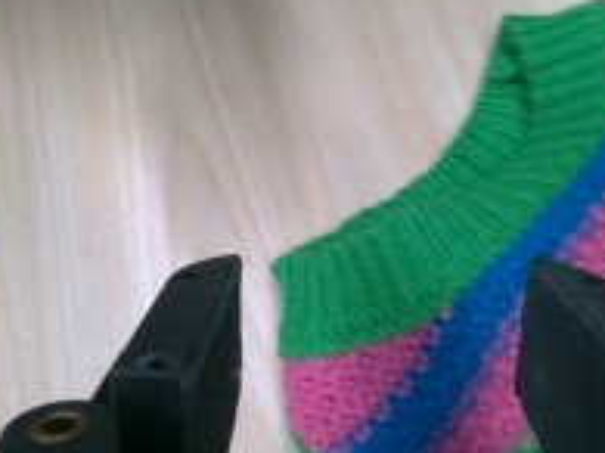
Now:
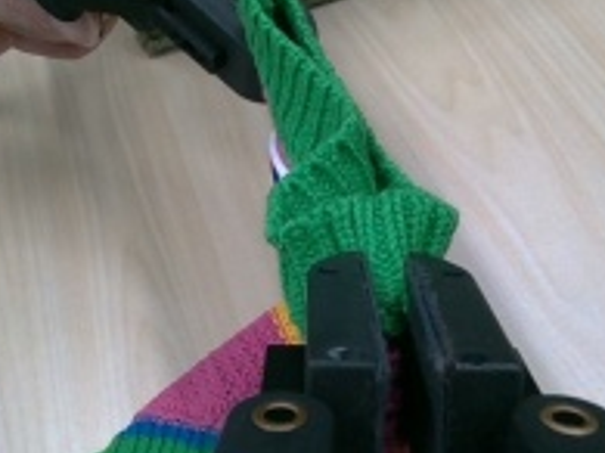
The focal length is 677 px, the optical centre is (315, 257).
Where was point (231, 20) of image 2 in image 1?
moved
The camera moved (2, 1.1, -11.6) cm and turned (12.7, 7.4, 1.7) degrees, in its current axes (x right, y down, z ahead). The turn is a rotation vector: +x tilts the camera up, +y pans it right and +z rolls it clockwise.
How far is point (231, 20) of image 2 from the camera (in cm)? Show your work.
Same point in image 1: it moved, so can't triangulate
Depth by eye: about 18.9 cm
